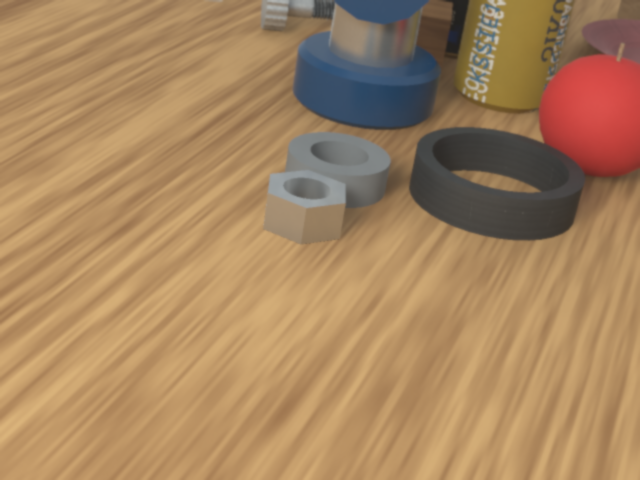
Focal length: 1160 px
- Measure the spot at 511,209 to the bolt at 293,8, straight line.
- Best guess: 12.4 in.
- Given the bolt at 293,8 and the nut at 302,213, return the one closer to the camera.
- The nearer one is the nut.
- Under 70 in from the camera, the spot at 397,81? (yes/no)
- Yes.
